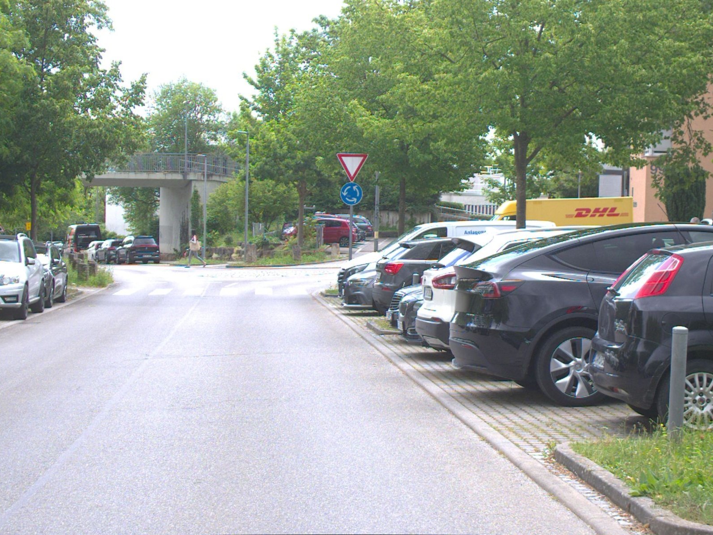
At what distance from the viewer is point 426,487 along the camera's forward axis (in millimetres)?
9481

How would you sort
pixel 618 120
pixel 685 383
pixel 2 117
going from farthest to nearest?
pixel 2 117 → pixel 618 120 → pixel 685 383

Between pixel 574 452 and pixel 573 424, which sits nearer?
pixel 574 452

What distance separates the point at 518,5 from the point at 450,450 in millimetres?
13070

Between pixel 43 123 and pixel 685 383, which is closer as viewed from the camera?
pixel 685 383

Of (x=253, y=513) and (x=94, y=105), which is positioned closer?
(x=253, y=513)

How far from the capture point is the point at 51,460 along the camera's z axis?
35.6 ft

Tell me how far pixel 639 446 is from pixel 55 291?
908 inches

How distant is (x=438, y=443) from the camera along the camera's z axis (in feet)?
38.0

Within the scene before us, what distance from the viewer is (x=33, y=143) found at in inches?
1506

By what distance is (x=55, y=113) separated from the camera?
37611 millimetres

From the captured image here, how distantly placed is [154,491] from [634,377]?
3747 millimetres

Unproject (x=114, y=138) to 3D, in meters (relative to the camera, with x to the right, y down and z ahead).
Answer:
(-6.10, -3.22, 38.31)

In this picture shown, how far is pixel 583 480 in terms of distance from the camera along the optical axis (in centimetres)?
953

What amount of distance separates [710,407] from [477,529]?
351 centimetres

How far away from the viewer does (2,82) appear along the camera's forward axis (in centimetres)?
3614

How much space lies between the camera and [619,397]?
1173cm

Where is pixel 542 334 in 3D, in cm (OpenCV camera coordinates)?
(163, 58, 1336)

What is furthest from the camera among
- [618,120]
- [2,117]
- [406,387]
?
[2,117]

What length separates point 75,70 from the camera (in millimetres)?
39383

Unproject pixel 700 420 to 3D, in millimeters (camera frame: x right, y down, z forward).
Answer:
(2457, 1087, 10962)

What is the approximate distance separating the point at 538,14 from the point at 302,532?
16.1 meters

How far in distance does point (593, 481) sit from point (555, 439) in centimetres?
218
